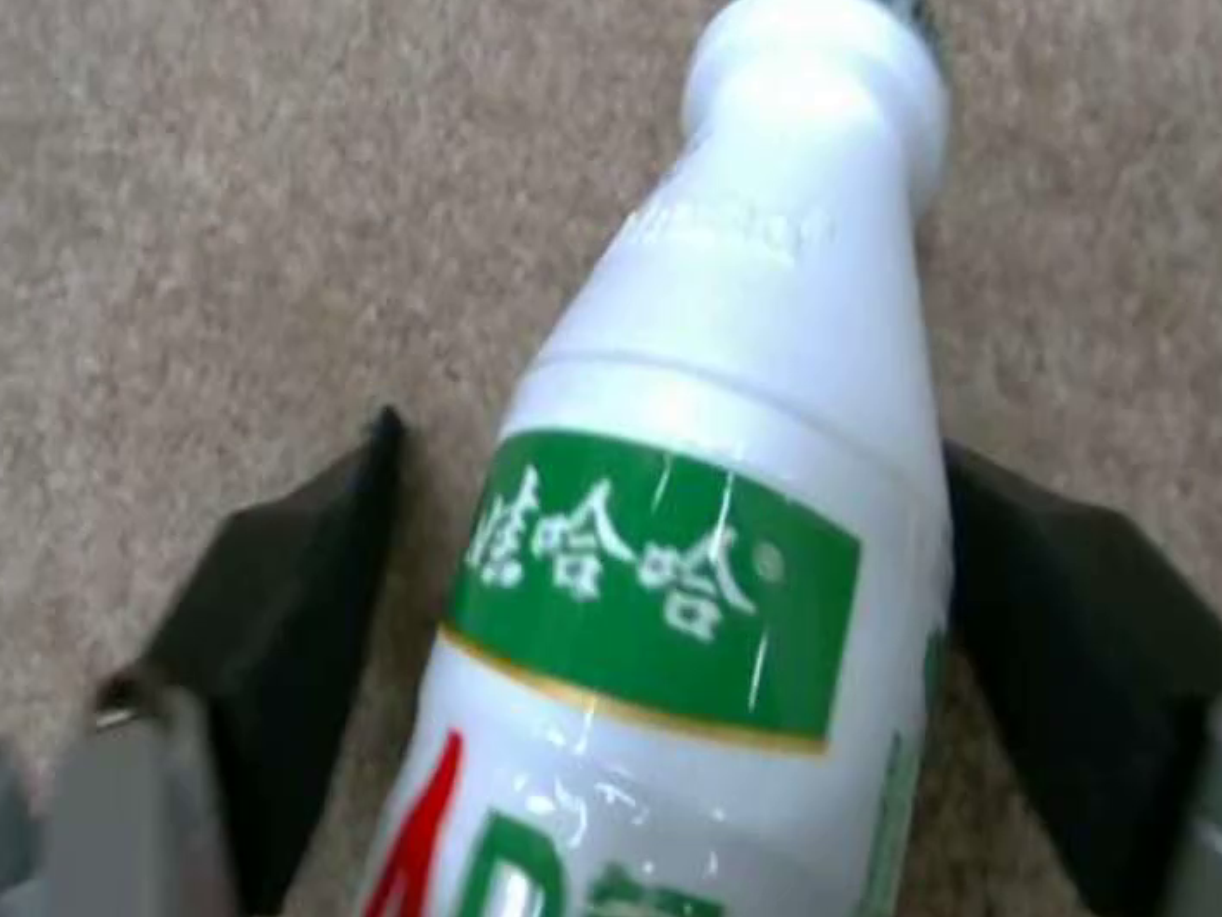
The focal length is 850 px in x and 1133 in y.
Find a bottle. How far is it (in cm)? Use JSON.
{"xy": [648, 819], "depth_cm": 8.2}
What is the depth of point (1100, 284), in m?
0.14
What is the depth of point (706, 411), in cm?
9.1
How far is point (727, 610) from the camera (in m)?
0.09
